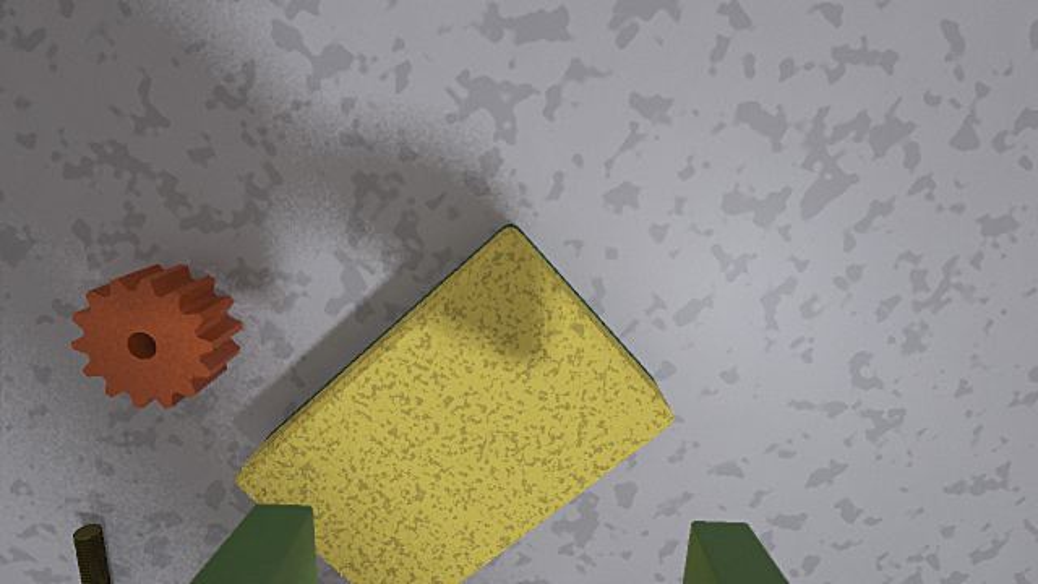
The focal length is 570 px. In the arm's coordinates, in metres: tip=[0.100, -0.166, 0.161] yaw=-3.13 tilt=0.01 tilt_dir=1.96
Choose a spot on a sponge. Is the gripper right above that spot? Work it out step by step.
Sponge: at (461, 424)
Going straight down, the gripper lands at: (508, 386)
Error right in the image ≈ -0.012 m
Error up in the image ≈ -0.012 m
Image right, in the arm's axes = (cos(yaw), sin(yaw)) = (cos(-3.13), sin(-3.13)) = (-1.000, -0.012)
Image up, in the arm's axes = (-sin(yaw), cos(yaw)) = (0.012, -1.000)
Move = error right × image right + error up × image up = -0.012 × (-1.000, -0.012) + (-0.012) × (0.012, -1.000) = (0.012, 0.012) m
Goal = tip + move = (0.100, -0.166) + (0.012, 0.012) = (0.112, -0.154) m
Length of the move = √(0.012² + 0.012²) = 0.017 m
Lined up (within 0.02 m)? 0.017 < 0.02, so yes
